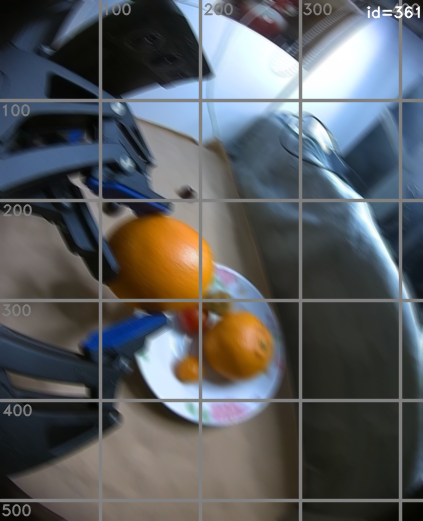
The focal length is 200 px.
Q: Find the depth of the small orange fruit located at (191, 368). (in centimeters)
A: That's 16.7 centimeters.
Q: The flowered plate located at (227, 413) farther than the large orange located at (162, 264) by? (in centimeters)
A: Roughly 4.8 centimeters.
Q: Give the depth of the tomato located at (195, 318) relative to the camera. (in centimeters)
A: I'd say 19.4 centimeters.
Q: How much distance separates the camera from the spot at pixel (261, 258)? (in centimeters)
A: 31.5 centimeters or so.
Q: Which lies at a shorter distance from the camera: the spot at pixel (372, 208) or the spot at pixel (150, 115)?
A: The spot at pixel (150, 115) sits closer.
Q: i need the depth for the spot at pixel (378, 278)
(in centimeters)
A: 16.1 centimeters.
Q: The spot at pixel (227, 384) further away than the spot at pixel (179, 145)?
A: no
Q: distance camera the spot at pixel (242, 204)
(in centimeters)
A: Its depth is about 39.6 centimeters.
